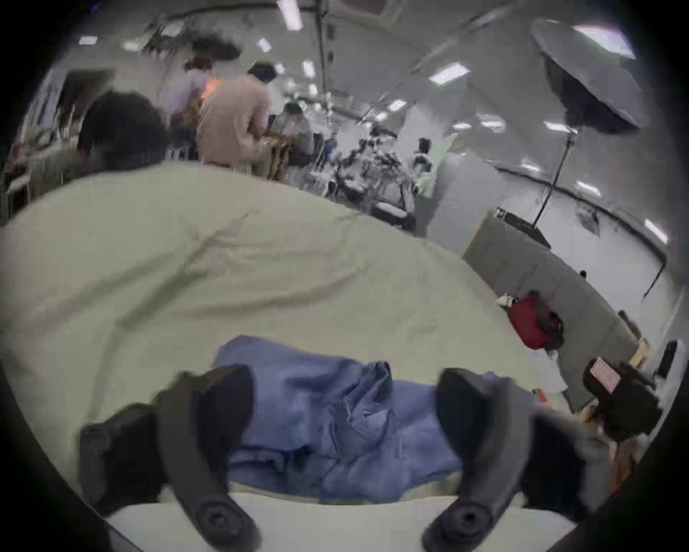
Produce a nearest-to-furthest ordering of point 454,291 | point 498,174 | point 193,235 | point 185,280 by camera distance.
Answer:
point 185,280 < point 193,235 < point 454,291 < point 498,174

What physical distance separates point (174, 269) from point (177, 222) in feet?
0.501

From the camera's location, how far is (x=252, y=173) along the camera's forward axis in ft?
5.041

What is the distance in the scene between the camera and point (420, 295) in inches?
18.44

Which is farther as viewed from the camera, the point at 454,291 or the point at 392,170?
the point at 392,170

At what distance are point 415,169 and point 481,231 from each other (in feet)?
6.452

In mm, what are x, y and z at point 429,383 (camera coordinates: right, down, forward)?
(121, 154, 254)

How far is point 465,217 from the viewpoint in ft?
9.516

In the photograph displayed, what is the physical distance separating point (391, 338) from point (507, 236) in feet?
3.385

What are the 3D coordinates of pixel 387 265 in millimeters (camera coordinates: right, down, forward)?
(112, -31, 533)

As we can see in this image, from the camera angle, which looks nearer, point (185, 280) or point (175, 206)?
point (185, 280)

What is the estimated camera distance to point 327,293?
0.328 metres

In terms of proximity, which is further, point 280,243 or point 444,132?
point 444,132

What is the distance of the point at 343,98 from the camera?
5.525 metres

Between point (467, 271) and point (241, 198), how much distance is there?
40.76 inches

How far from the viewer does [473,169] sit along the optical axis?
2468 mm

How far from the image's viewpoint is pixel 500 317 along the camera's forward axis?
625 mm

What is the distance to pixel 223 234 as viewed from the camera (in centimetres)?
33.0

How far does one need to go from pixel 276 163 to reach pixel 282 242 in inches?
67.59

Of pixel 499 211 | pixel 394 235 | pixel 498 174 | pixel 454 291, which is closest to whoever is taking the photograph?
pixel 454 291

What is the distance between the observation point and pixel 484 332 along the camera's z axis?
1.519ft

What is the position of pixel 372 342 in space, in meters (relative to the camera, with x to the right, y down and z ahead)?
(0.039, 0.093, 0.279)

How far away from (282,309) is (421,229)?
3411 mm
